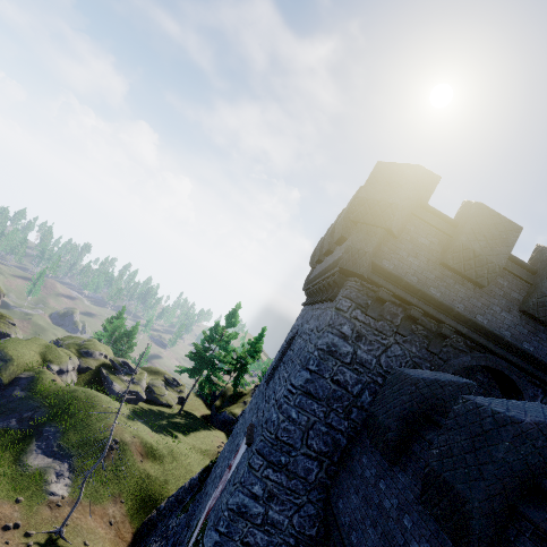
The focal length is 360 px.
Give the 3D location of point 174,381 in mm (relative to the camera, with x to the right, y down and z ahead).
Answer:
(-11639, 12996, 42804)

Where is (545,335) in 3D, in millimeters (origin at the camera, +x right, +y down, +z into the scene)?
(7478, 1734, 9530)

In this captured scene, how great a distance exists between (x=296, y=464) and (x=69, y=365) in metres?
28.3

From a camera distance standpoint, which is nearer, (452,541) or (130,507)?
(452,541)

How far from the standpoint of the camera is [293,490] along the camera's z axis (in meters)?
9.37

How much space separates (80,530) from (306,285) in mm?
15584

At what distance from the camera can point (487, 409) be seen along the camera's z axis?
478 centimetres

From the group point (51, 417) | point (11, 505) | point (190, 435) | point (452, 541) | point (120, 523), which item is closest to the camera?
point (452, 541)

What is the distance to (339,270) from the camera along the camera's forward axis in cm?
1073

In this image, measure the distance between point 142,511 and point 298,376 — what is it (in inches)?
628

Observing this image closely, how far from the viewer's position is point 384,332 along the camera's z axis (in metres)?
9.92

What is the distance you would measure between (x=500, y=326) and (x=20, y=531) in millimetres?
19369

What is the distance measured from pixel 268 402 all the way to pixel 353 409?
3443 mm

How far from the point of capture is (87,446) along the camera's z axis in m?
19.8

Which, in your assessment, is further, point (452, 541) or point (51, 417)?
point (51, 417)

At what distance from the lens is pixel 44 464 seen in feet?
59.7

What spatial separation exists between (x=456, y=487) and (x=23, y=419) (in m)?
24.6

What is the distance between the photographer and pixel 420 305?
9.61 m

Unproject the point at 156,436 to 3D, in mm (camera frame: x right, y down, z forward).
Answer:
(-8088, 11476, 24798)

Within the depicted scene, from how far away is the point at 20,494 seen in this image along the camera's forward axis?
642 inches

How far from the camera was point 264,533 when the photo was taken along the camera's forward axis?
923 cm

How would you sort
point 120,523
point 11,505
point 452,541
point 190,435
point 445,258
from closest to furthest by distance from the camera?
point 452,541 < point 445,258 < point 11,505 < point 120,523 < point 190,435
